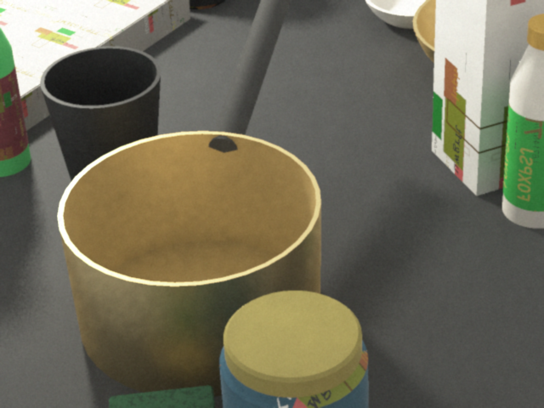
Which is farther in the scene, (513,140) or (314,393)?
(513,140)

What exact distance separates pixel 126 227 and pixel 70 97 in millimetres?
134

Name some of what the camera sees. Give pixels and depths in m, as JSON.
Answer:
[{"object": "pot", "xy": [189, 235], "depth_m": 1.022}, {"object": "jar", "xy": [294, 354], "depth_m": 0.777}]

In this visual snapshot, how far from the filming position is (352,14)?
4.275ft

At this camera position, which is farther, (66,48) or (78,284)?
(66,48)

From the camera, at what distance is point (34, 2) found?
4.200 ft

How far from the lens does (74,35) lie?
122.6 cm

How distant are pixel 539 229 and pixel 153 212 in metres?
0.28

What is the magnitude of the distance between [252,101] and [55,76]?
157mm

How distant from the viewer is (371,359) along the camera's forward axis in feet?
3.02

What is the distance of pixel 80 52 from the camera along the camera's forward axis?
1063 millimetres

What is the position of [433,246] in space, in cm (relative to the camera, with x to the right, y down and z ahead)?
(11.6, 3.0, 101.5)

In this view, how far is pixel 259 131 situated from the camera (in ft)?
3.77

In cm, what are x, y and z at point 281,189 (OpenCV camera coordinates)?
(0.7, -1.0, 96.9)

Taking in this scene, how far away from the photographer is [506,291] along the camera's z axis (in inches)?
38.19

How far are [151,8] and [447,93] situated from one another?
326 millimetres

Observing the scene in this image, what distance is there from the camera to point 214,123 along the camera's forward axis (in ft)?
3.81

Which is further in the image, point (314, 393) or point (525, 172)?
point (525, 172)
